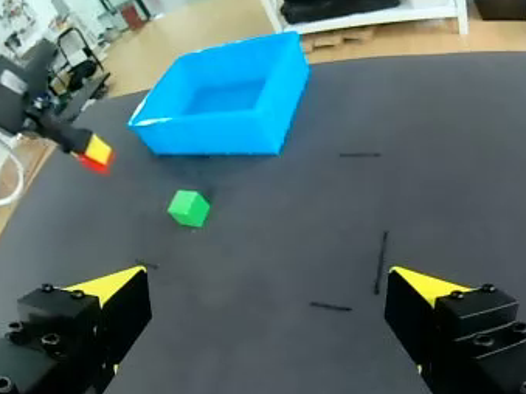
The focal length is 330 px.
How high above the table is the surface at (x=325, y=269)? Approximately 0.0 centimeters
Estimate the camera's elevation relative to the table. Approximately 26.7 centimeters
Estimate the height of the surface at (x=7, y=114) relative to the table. Approximately 22.6 centimeters
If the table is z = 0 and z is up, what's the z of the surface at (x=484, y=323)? Approximately 17.9 centimeters
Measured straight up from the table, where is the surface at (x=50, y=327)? Approximately 22.1 centimeters
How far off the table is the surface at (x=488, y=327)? Approximately 17.7 centimeters
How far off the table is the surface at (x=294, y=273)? Approximately 0.0 centimeters
